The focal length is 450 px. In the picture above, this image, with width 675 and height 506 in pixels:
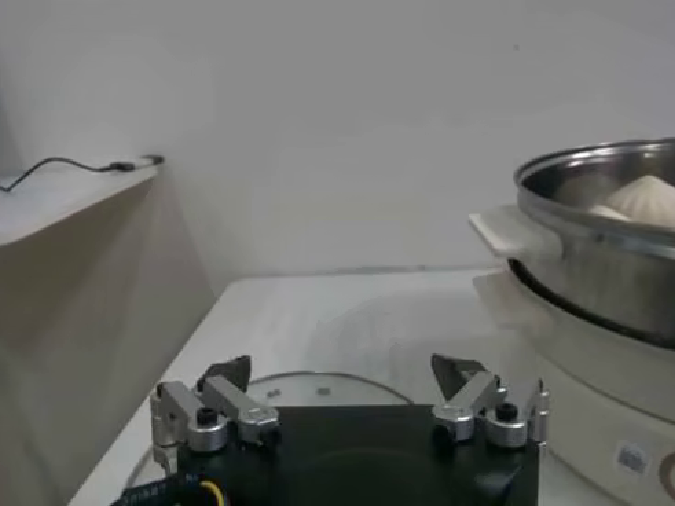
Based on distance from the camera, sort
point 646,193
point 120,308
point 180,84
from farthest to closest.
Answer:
1. point 120,308
2. point 180,84
3. point 646,193

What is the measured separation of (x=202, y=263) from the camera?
2.596 feet

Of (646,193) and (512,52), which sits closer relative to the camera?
(646,193)

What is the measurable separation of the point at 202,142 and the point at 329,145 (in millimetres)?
204

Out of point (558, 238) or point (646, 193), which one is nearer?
point (558, 238)

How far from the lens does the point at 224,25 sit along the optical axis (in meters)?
0.647

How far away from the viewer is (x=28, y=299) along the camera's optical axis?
860 millimetres

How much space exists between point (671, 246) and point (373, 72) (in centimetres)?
48.9

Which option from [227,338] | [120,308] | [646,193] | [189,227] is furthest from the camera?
[120,308]

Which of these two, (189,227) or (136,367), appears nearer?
(189,227)

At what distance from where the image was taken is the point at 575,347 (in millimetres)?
319

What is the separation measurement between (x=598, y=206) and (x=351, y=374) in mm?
298

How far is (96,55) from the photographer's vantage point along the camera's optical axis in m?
0.686

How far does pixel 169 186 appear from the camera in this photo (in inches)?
29.40

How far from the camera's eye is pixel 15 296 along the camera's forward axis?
86.1 centimetres

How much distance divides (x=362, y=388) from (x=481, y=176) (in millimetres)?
380

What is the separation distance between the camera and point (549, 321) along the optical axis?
330 mm

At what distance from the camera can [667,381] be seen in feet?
0.895

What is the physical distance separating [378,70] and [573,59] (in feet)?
0.846

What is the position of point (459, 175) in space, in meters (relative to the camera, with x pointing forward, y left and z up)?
(0.687, -0.183, 0.116)

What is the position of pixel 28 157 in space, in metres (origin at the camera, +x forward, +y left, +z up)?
(0.761, 0.540, 0.167)

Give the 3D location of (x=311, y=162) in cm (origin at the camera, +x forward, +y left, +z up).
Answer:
(70.7, 4.2, 14.0)

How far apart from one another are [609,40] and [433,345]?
456mm
